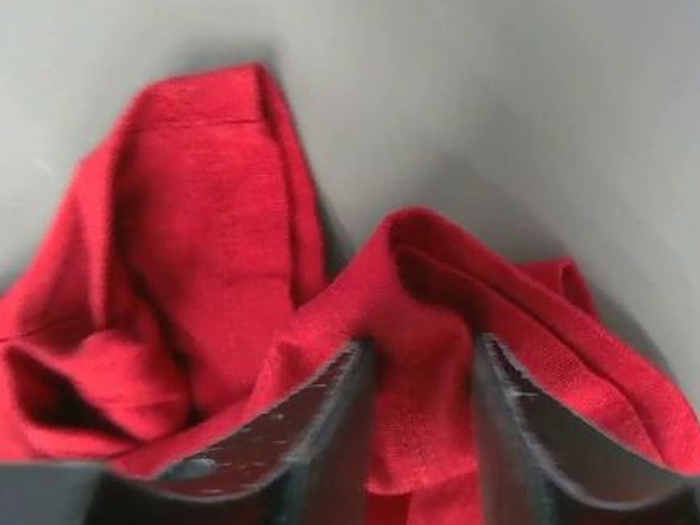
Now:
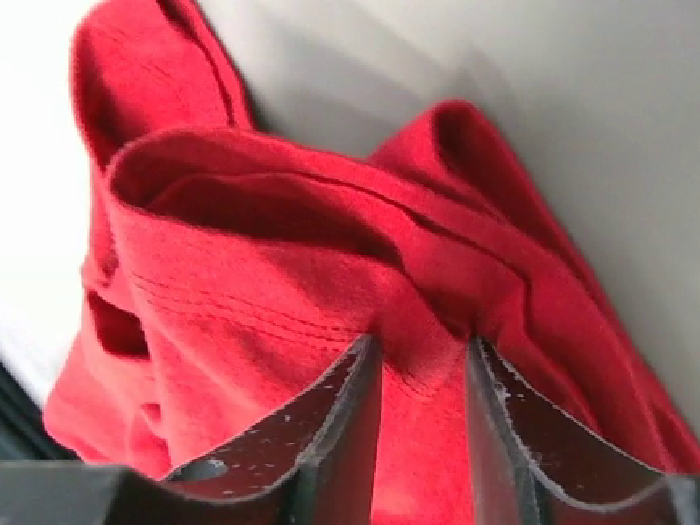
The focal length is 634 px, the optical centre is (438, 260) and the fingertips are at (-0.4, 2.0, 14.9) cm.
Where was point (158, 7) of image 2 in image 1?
[256, 104]
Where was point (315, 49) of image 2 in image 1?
[424, 183]
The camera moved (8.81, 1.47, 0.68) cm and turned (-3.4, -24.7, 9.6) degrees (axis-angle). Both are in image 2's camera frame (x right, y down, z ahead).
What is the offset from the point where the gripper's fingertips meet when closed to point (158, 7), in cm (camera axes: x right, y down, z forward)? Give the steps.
Same point in image 1: (256, 104)
Lens distortion: small
Without the rotation = (256, 104) rotated by (3.4, 24.7, -9.6) degrees = (507, 79)
Disparity in x = 507 − 158 = 349 px
Pixels from centre = 507 − 438 = 69 px
Depth = (focal length × move right − pixels from centre × move ahead) ÷ disparity = (634 × 8.81 − 69 × 0.68) ÷ 349 = (5585.54 − 46.92) ÷ 349 = 5538.62 ÷ 349 = 15.9 cm
Right of the camera = (x − centre x) × depth ÷ focal length = (158 − 438) × 15.9 ÷ 634 = -7.0 cm
Down from the camera = (y − centre y) × depth ÷ focal length = (7 − 260) × 15.9 ÷ 634 = -6.3 cm
Offset = (right, down, depth) − fingertips = (-7.0, -6.3, 15.9) − (-0.4, 2.0, 14.9) = (-6.6, -8.3, 1.0) cm
If I closed now, would that point be between the fingertips? no
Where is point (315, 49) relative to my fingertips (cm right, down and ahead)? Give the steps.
Same point in image 1: (424, 183)
Lens distortion: small
Without the rotation = (424, 183) rotated by (3.4, 24.7, -9.6) degrees = (695, 115)
Disparity in x = 695 − 315 = 380 px
Pixels from centre = 695 − 438 = 257 px
Depth = (focal length × move right − pixels from centre × move ahead) ÷ disparity = (634 × 8.81 − 257 × 0.68) ÷ 380 = (5585.54 − 174.76) ÷ 380 = 5410.78 ÷ 380 = 14.2 cm
Right of the camera = (x − centre x) × depth ÷ focal length = (315 − 438) × 14.2 ÷ 634 = -2.8 cm
Down from the camera = (y − centre y) × depth ÷ focal length = (49 − 260) × 14.2 ÷ 634 = -4.7 cm
Offset = (right, down, depth) − fingertips = (-2.8, -4.7, 14.2) − (-0.4, 2.0, 14.9) = (-2.4, -6.7, -0.7) cm
If I closed now, would that point be between the fingertips? no
